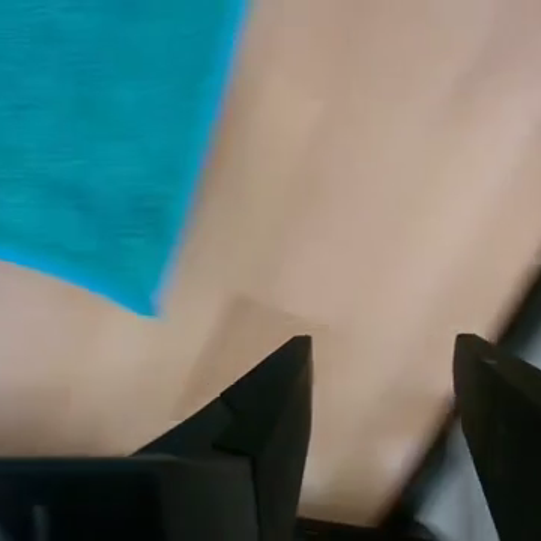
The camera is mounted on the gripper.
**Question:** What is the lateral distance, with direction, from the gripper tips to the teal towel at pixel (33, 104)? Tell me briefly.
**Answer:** Should be 4 in to the left.

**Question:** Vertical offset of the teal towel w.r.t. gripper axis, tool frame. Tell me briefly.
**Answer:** 2 in up in the wrist view.

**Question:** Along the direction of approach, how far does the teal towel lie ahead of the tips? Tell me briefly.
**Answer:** About 3 in along the axis.

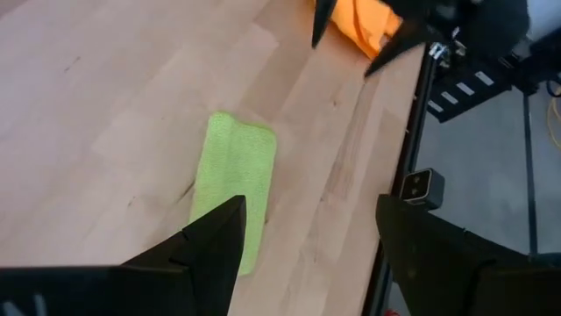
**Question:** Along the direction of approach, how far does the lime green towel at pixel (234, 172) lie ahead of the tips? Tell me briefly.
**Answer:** About 8 in along the axis.

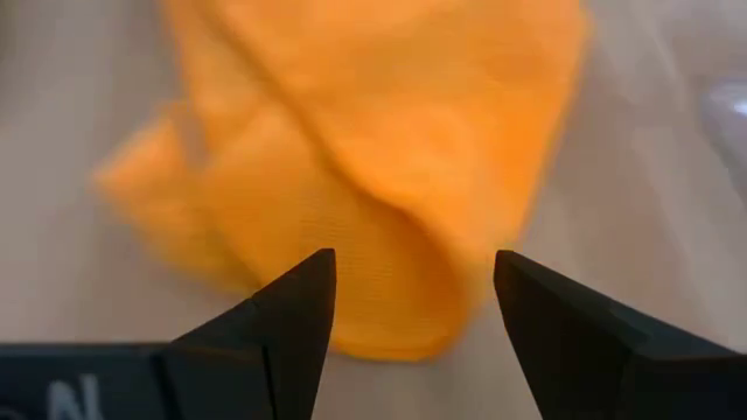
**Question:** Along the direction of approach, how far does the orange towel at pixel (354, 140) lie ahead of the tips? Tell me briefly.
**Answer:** About 2 in along the axis.

